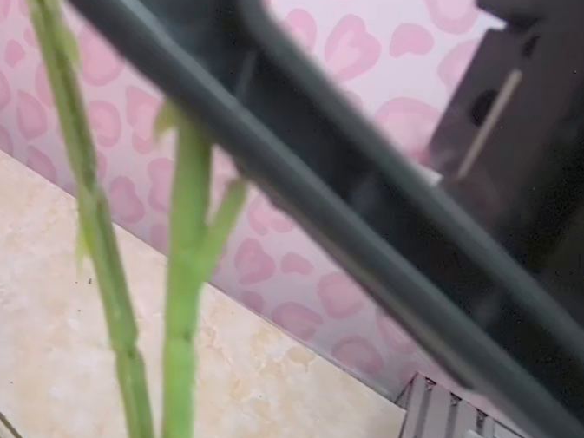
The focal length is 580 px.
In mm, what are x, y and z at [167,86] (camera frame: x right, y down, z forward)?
(-11, -10, 48)

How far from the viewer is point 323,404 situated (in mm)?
629

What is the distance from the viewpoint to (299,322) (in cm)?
75.6

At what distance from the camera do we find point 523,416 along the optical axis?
6.3 cm

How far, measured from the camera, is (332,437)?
1.964ft

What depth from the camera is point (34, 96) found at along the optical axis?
0.747m

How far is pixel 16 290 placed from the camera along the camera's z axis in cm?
55.7

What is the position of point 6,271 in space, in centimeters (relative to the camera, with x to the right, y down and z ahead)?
(-30.4, 5.3, 56.9)

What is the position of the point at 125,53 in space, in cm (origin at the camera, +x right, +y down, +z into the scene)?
(-1.4, -1.3, 4.6)

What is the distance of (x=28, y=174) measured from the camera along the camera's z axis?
70.6cm

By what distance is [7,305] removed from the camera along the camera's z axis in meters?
0.536

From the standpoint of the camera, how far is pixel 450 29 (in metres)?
0.595
